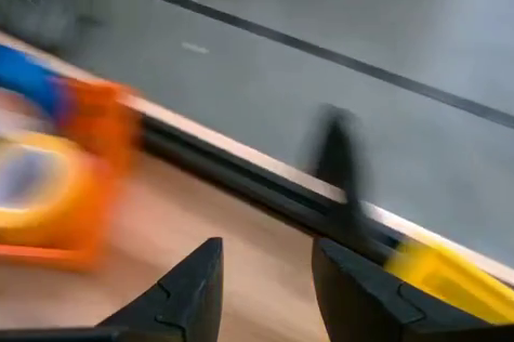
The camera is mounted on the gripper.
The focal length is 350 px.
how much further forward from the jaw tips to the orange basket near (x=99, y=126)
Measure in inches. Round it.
Something like 4 in.

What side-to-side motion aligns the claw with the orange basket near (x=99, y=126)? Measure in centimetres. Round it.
9 cm to the left to line up with the orange basket near (x=99, y=126).

